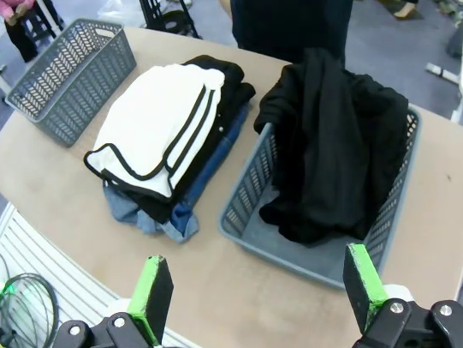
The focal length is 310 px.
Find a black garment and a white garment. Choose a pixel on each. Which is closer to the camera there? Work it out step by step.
Black garment: pixel (341, 123), depth: about 45.2 cm
White garment: pixel (146, 118), depth: about 50.0 cm
Depths: 45.2 < 50.0
Closer: black garment
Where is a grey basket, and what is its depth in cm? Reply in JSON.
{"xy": [68, 106], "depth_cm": 55.9}
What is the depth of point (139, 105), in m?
0.518
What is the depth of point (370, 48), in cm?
189.6
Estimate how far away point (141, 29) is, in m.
0.775
